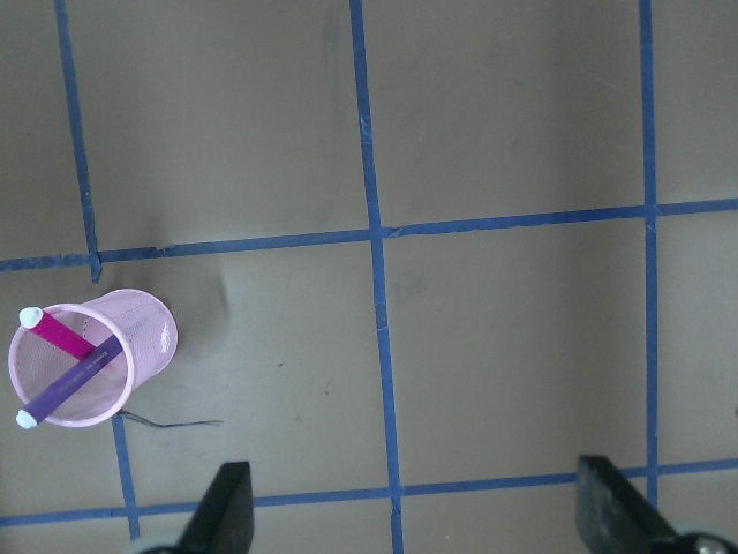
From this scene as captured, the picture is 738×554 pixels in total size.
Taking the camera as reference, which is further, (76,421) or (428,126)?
(428,126)

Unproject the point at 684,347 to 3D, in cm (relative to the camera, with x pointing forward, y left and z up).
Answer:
(47.8, -27.7, -6.7)

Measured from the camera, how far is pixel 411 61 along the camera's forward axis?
0.443 meters

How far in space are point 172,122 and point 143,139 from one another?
28mm

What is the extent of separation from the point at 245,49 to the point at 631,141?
33.4 centimetres

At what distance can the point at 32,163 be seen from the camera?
0.451 meters

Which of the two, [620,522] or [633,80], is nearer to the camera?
[620,522]

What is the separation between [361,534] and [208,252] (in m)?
0.297

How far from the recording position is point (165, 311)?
46.3 cm

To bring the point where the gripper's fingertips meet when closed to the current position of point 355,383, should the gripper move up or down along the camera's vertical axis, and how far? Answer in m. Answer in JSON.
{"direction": "down", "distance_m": 0.039}

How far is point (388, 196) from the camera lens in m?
0.458

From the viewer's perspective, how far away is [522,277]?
468 millimetres

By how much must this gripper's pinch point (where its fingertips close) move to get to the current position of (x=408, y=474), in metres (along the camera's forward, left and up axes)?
(0.333, -0.019, -0.126)

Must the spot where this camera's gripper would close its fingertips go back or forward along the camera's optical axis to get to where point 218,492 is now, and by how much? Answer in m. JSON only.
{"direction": "back", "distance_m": 0.034}

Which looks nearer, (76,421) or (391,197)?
(76,421)

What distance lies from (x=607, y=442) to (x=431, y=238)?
25.0 centimetres

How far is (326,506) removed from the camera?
496 mm

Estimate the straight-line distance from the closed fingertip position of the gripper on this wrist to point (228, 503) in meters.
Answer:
0.059

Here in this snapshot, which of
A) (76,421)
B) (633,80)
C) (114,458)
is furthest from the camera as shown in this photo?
(114,458)

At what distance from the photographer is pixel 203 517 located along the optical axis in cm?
11.5

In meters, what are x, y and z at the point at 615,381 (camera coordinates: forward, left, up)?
(0.482, -0.216, -0.098)

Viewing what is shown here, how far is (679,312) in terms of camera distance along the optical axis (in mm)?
474

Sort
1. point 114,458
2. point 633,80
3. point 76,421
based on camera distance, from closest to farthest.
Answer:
point 76,421
point 633,80
point 114,458

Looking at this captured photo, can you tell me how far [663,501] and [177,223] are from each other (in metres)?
0.512

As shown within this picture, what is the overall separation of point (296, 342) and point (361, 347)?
2.27 inches

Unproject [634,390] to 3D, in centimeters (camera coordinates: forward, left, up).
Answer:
(48.3, -23.5, -10.6)

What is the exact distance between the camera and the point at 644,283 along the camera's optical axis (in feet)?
1.542
